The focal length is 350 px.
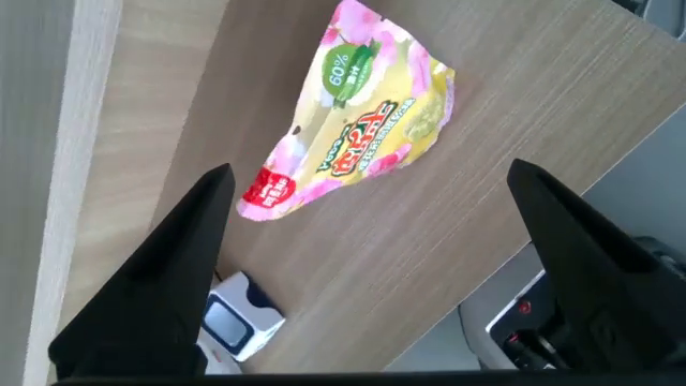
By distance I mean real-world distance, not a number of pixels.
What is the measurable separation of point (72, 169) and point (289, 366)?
0.434 metres

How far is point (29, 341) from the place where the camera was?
363 millimetres

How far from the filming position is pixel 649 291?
0.224ft

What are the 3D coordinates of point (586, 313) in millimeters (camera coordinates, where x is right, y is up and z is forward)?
(58, -29, 81)

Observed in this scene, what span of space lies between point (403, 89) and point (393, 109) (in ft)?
0.055

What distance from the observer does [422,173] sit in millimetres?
383

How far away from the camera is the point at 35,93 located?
0.752ft

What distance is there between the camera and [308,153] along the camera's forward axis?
0.750ft

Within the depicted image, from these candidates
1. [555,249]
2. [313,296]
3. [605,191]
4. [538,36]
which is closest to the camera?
[555,249]

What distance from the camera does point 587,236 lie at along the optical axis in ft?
0.268

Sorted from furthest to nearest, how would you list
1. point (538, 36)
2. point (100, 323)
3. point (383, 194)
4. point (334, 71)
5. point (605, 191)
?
point (605, 191), point (383, 194), point (538, 36), point (334, 71), point (100, 323)

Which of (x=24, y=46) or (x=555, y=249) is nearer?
(x=555, y=249)

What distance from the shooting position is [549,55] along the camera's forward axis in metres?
0.308

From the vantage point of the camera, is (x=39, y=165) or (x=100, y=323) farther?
(x=39, y=165)

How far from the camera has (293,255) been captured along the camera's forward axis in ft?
1.652

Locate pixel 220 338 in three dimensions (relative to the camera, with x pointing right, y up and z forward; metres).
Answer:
(-0.185, -0.226, 0.535)

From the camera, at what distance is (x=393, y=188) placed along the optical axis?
1.325ft

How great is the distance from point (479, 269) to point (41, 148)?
402 millimetres

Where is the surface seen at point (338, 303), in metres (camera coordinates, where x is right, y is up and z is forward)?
(-0.003, -0.155, 0.482)

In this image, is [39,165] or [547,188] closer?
[547,188]

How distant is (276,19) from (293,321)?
1.391 ft

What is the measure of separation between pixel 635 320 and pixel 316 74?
177mm

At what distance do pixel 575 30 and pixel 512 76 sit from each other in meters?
0.058
